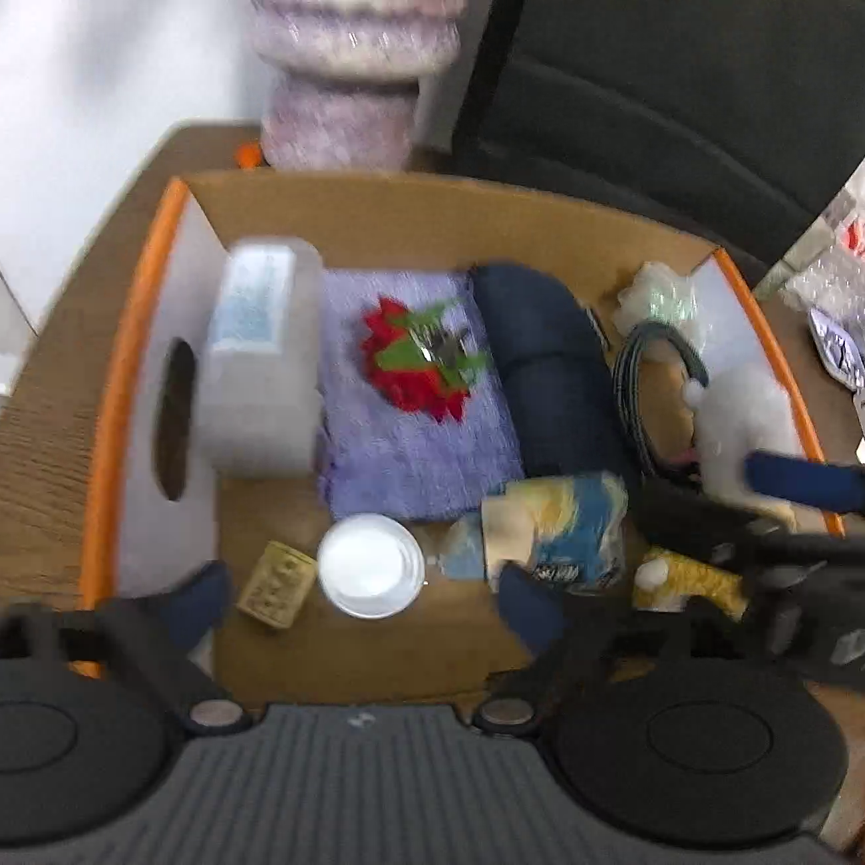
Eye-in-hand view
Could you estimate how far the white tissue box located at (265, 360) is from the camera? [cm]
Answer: 16.5cm
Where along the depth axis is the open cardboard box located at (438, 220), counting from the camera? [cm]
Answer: 23.7cm
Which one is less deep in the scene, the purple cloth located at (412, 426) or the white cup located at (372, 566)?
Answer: the white cup
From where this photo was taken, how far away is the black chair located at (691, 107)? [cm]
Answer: 20.0cm
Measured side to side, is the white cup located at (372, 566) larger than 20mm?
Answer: yep
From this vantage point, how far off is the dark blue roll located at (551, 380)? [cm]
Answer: 21.2cm
